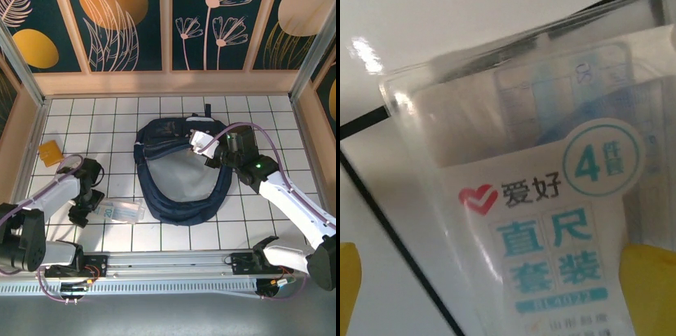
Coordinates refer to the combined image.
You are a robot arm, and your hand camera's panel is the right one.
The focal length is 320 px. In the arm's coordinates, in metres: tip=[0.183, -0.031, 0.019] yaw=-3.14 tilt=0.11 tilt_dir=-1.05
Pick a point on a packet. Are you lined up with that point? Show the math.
Packet: at (550, 214)
Spot straight below the gripper: (490, 231)
Gap right in the image: about 0.019 m
Gap up in the image: about 0.008 m
Image right, in the arm's axes = (cos(yaw), sin(yaw)) = (cos(-3.14), sin(-3.14)) = (-1.000, -0.002)
Image up, in the arm's axes = (-sin(yaw), cos(yaw)) = (0.002, -1.000)
Move = gap right * image right + gap up * image up = 0.019 * (-1.000, -0.002) + 0.008 * (0.002, -1.000) = (-0.019, -0.008) m
New position = tip + move = (0.183, -0.031) + (-0.019, -0.008) = (0.164, -0.039) m
Length of the move = sqrt((-0.019)^2 + (-0.008)^2) = 0.021 m
Lined up (within 0.02 m)? 0.021 >= 0.02, so no
